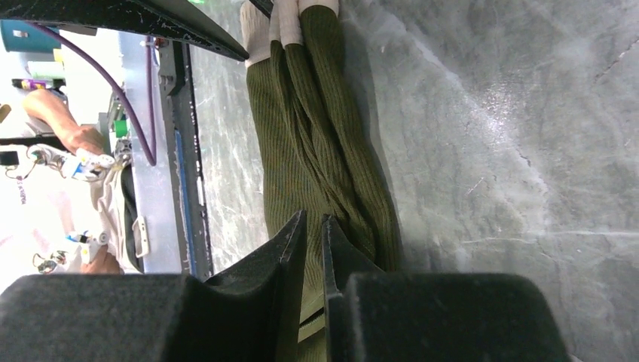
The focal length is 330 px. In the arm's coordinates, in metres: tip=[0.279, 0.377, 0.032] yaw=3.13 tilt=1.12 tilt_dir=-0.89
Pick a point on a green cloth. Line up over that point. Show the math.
Green cloth: pixel (322, 179)
Going straight down, the gripper lands at: (343, 215)
Error right in the image ≈ 0.004 m
Error up in the image ≈ 0.019 m
Image right, in the arm's axes = (cos(yaw), sin(yaw)) = (cos(3.13), sin(3.13)) = (-1.000, 0.012)
Image up, in the arm's axes = (-sin(yaw), cos(yaw)) = (-0.012, -1.000)
Move = error right × image right + error up × image up = 0.004 × (-1.000, 0.012) + 0.019 × (-0.012, -1.000) = (-0.004, -0.019) m
Goal = tip + move = (0.279, 0.377) + (-0.004, -0.019) = (0.275, 0.358) m
Length of the move = √((-0.004)² + (-0.019)²) = 0.019 m
Lined up before the move (within 0.02 m)? 0.019 < 0.02, so yes
